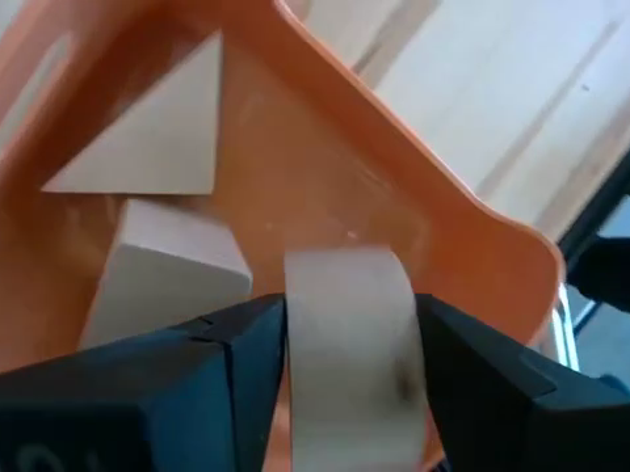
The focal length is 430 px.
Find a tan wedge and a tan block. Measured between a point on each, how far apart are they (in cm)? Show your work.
Tan wedge: at (148, 131), depth ≈ 13.3 cm
Tan block: at (348, 344), depth ≈ 9.3 cm
Offset across the image ≈ 8.2 cm
Depth offset = 13.3 - 9.3 = 4.0 cm
Total distance = sqrt(offset across the image^2 + depth offset^2) = sqrt(8.2^2 + 4.0^2) = 9.1 cm
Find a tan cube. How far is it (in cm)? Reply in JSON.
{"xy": [169, 274], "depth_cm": 10.1}
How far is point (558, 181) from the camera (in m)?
0.214
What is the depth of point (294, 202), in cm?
16.2
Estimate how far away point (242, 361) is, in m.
0.068
